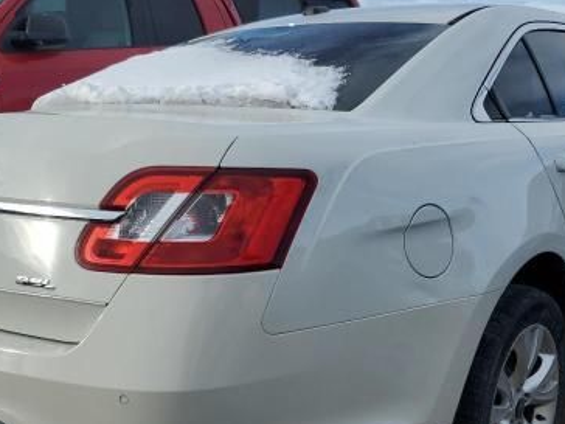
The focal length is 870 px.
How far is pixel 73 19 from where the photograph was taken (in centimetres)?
549

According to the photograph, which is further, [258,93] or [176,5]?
[176,5]

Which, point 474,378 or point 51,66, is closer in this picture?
point 474,378

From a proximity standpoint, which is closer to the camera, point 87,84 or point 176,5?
point 87,84

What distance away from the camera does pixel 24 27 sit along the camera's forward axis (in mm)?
5124

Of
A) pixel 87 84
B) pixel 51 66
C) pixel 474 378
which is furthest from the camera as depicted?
pixel 51 66

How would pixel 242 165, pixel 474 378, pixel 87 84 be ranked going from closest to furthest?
pixel 242 165 → pixel 474 378 → pixel 87 84

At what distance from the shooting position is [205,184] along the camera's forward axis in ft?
6.06

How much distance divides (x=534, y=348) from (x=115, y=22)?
397cm

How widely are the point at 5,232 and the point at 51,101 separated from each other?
1.12 m

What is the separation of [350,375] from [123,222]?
0.60 meters

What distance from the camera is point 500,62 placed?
2754 millimetres

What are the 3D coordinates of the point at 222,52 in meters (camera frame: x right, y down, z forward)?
(-0.21, -0.57, 3.13)

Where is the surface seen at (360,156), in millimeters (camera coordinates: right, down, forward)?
(182, -129, 2022)

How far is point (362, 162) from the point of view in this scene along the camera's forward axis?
2.01 meters

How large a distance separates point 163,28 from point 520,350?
13.3ft

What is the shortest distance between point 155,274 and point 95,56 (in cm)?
385

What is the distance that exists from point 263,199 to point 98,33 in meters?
4.04

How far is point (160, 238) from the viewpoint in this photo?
183 centimetres

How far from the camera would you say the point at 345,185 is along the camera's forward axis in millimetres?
1950

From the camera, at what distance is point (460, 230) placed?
2.18 meters

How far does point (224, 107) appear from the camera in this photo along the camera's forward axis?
251 centimetres

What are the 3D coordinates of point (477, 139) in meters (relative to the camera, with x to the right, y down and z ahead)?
(0.54, -0.20, 2.41)
